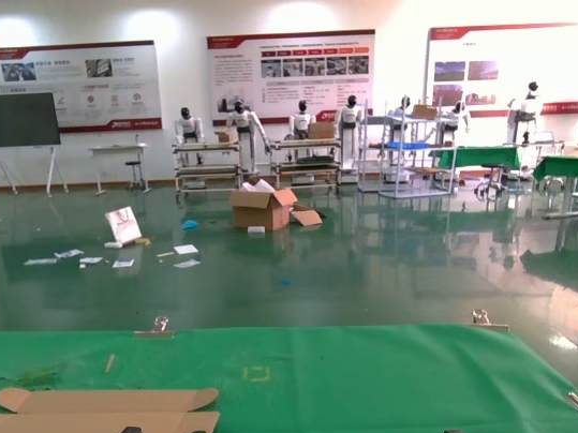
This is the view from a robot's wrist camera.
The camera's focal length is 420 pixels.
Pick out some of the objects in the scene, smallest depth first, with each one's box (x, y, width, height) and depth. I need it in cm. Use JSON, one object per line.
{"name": "open brown cardboard box", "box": [229, 189, 68, 41], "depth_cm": 439.0}
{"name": "green covered table", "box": [432, 146, 88, 23], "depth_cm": 594.2}
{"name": "white humanoid robot", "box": [507, 81, 36, 64], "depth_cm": 622.3}
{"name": "red and white poster", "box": [207, 30, 168, 94], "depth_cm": 668.3}
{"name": "open brown cardboard box", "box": [214, 130, 22, 14], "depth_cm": 674.5}
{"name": "white humanoid robot", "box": [335, 94, 30, 81], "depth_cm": 680.4}
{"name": "white humanoid robot", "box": [287, 100, 29, 60], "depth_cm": 686.6}
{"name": "open brown cardboard box", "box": [309, 122, 26, 17], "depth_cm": 686.6}
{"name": "white humanoid robot", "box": [175, 107, 30, 59], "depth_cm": 691.1}
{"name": "white humanoid robot", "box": [226, 101, 44, 73], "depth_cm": 691.3}
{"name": "black stool", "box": [125, 161, 21, 30], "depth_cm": 717.4}

